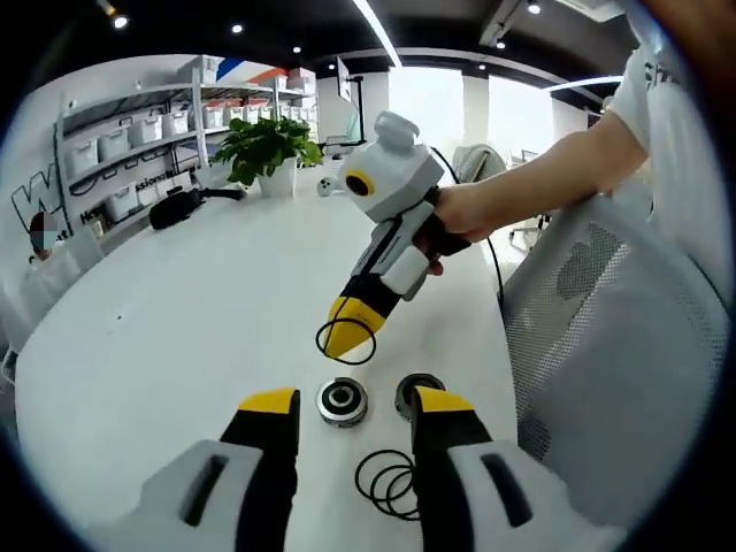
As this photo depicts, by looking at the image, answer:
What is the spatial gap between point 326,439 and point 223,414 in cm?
10.0

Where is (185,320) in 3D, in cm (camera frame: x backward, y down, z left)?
(-27.3, 5.7, 25.3)

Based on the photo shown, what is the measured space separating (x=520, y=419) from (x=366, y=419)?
163 millimetres

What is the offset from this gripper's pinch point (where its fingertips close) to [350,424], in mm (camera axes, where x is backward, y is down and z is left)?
(-57, 60, 15)

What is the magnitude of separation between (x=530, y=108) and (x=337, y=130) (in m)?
4.515

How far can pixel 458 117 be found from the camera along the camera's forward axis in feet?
13.541

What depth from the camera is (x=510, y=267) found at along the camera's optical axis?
1929 millimetres

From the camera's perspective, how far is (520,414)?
18.7 cm

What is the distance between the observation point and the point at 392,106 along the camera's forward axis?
4.303 m

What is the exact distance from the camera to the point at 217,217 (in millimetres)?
630

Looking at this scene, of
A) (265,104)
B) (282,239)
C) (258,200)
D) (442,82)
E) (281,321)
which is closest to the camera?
(281,321)

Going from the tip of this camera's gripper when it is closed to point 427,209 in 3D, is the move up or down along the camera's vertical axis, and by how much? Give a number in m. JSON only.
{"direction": "up", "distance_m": 0.109}

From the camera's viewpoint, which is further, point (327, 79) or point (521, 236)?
point (327, 79)

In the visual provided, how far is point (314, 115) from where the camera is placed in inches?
154.94

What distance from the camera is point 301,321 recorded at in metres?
0.275

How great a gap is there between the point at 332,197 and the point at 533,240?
8.861 ft

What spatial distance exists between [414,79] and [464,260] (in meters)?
5.636

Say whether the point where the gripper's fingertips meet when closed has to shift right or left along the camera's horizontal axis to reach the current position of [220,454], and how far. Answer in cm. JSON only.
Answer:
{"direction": "left", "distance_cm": 4.7}

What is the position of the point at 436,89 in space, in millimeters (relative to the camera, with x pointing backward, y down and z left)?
(-3885, -4135, -1562)

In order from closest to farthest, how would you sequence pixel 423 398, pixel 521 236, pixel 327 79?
pixel 423 398
pixel 521 236
pixel 327 79

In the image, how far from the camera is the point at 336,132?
15.536 ft

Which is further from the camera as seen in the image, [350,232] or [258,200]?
[258,200]

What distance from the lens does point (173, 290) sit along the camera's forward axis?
1.090ft

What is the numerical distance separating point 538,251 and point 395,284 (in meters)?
0.225

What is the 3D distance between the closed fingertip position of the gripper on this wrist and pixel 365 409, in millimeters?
76

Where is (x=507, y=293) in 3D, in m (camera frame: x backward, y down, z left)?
(-0.289, 0.019, -0.195)
